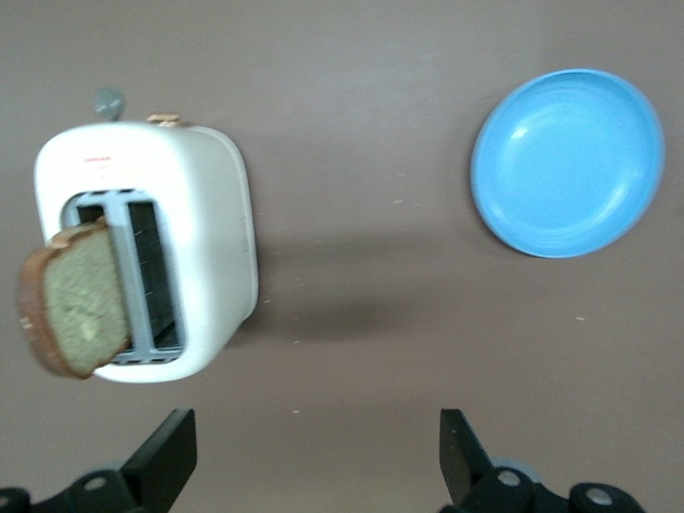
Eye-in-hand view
Judging by the camera image, is 'the gripper is not to the left of the toaster' true or false?
=> true
If you stood where the camera is, facing the same way, which way, right or left, would you turn your head to look straight at the toaster?
=> left
Of the right or left border of the picture, which does the blue plate at (569,155) sit nearer to?
=> right
If you cut the picture in two and binned the half with the blue plate at (569,155), which half, right or left, did you bin?
=> right
